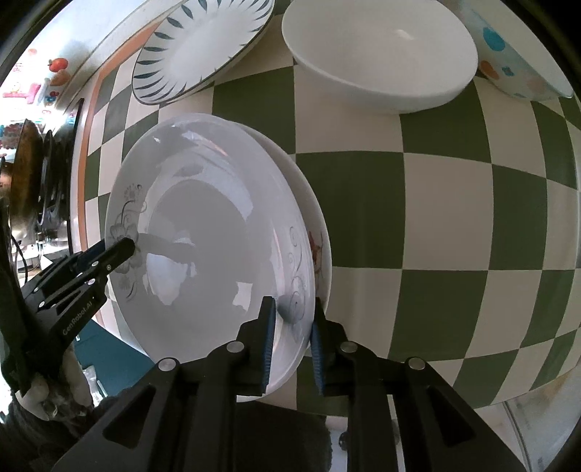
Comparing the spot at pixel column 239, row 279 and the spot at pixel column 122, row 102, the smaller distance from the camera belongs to the spot at pixel column 239, row 279.
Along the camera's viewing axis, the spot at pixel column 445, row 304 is 133 mm out.
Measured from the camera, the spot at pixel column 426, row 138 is 120 mm away.
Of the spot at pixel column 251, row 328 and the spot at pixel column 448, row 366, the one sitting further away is the spot at pixel column 448, row 366.
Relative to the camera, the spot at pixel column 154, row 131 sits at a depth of 121 mm.
